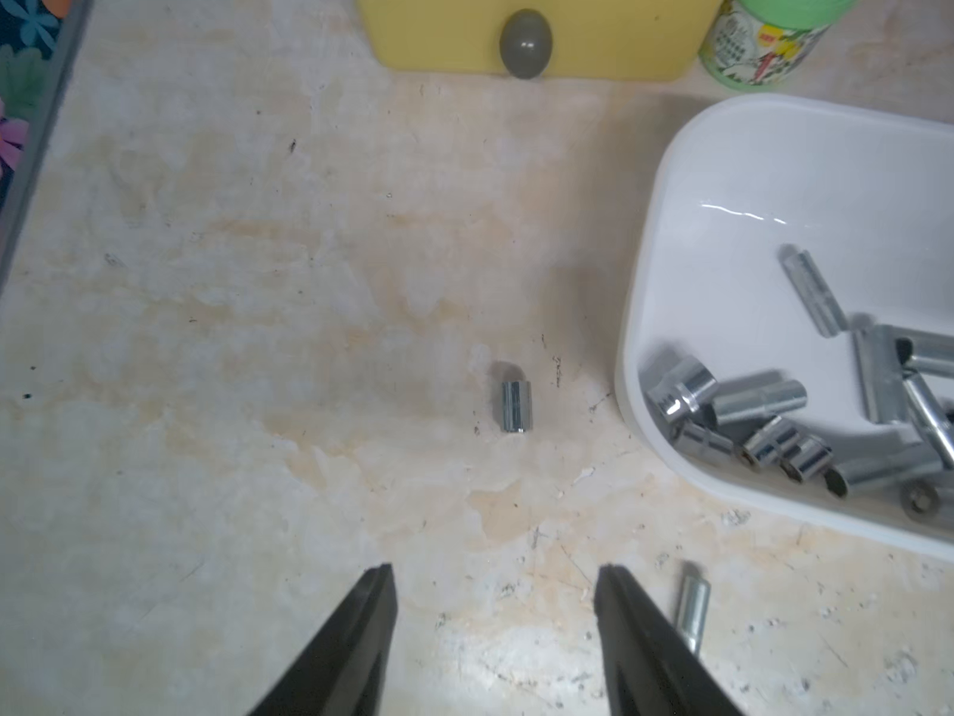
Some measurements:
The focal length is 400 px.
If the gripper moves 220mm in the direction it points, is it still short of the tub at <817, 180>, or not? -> No
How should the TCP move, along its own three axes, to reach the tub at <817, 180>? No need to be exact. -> You'd move 16cm to the right, 7cm up and 16cm forward.
